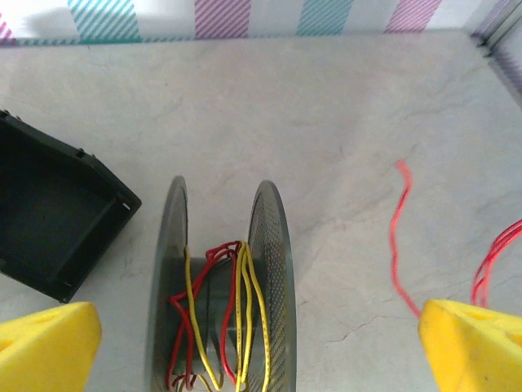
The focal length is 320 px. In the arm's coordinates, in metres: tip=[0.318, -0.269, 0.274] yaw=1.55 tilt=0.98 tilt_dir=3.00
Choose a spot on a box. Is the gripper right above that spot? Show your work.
Box: at (49, 221)
Spot straight below the gripper: (212, 359)
Gap right in the image ≈ -0.186 m
Gap up in the image ≈ 0.132 m
Image right, in the arm's axes = (cos(yaw), sin(yaw)) = (cos(1.55), sin(1.55)) = (0.021, 1.000)
Image up, in the arm's axes = (-sin(yaw), cos(yaw)) = (-1.000, 0.021)
Move = gap right × image right + gap up × image up = -0.186 × (0.021, 1.000) + 0.132 × (-1.000, 0.021) = (-0.136, -0.183) m
Target = tip + move = (0.318, -0.269) + (-0.136, -0.183) = (0.182, -0.452) m
Length of the move = √((-0.136)² + (-0.183)²) = 0.228 m
Lined up (within 0.02 m)? 0.228 ≥ 0.02, so no
